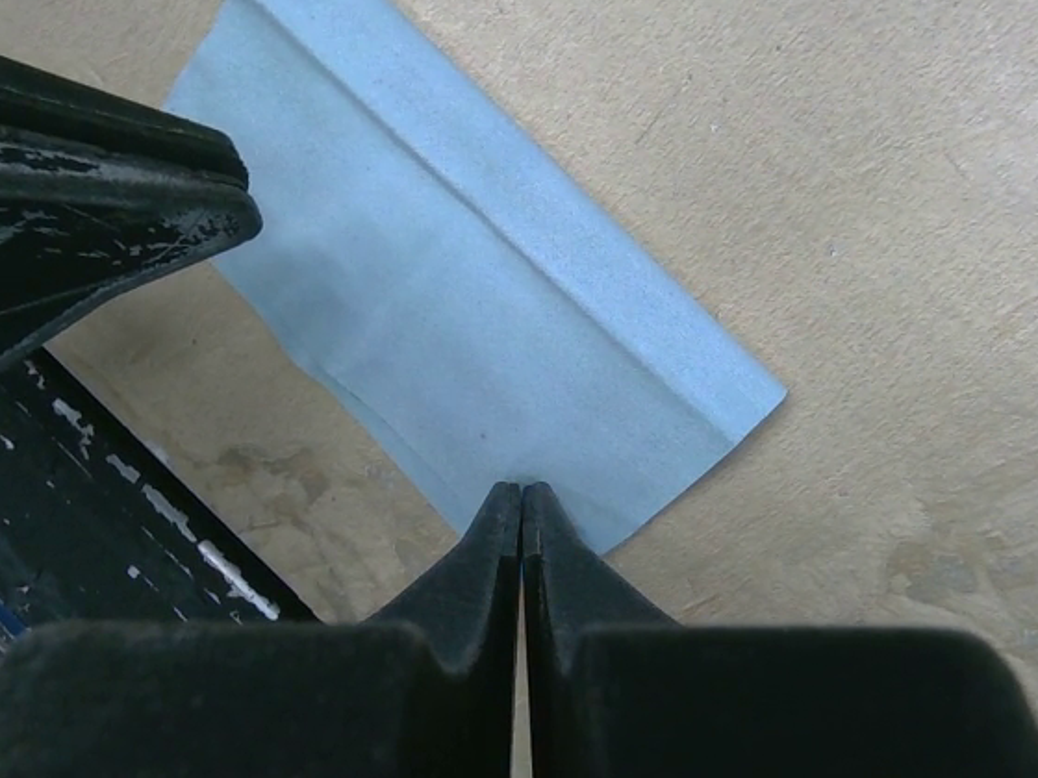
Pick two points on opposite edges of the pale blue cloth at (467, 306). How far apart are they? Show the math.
Physical size: about 13.7 cm
Edge pixels: (205, 44), (665, 504)
Size in the image = sqrt((665 - 205)^2 + (504 - 44)^2) = 651 px
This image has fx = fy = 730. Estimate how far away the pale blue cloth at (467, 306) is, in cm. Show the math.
Distance = focal length * physical size / size in the image = 730 * 13.7 / 651 = 15.4 cm
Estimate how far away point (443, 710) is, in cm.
4.6
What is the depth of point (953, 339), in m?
0.128
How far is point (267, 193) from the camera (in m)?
0.156
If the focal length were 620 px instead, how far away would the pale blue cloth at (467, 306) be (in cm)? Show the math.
Distance = focal length * physical size / size in the image = 620 * 13.7 / 651 = 13.0 cm
